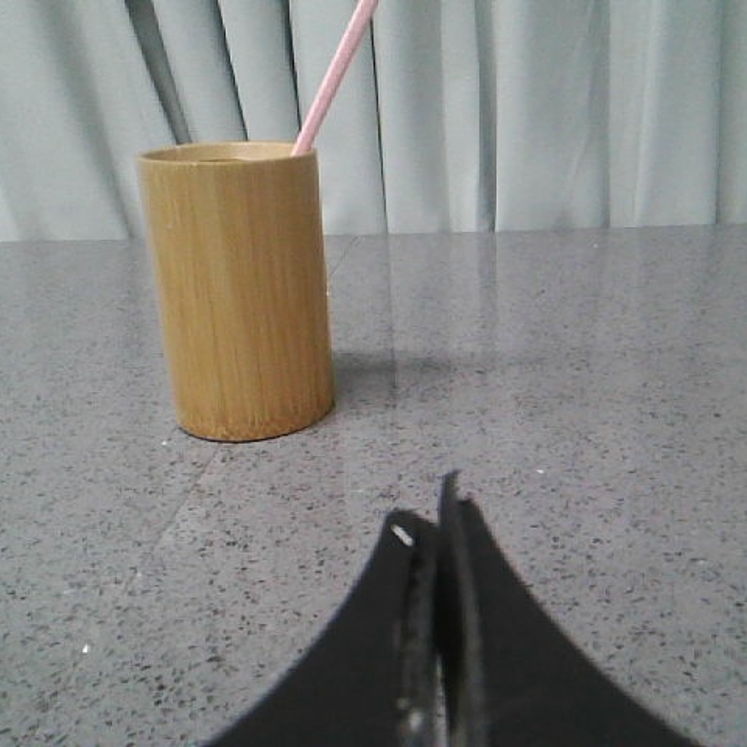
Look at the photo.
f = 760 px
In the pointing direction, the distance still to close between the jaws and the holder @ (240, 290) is 0.229 m.
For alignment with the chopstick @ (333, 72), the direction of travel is left.
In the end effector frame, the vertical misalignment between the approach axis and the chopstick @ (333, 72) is 0.069 m up.
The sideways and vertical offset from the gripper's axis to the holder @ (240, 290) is 0.084 m left and 0.021 m down.
